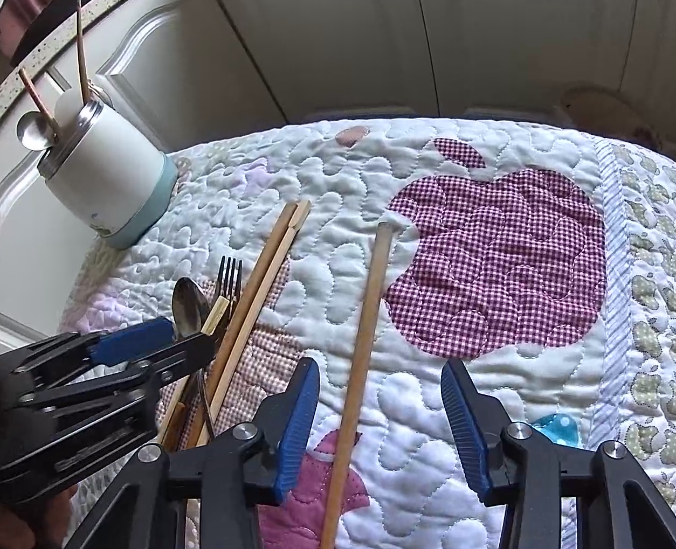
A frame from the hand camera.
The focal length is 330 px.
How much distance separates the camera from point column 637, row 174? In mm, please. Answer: 144 mm
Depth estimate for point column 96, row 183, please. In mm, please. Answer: 219 mm
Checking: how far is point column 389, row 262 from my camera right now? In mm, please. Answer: 177 mm
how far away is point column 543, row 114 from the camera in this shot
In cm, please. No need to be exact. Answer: 64 cm
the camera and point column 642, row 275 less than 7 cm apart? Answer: no
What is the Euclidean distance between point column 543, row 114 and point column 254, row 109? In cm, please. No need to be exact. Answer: 75 cm
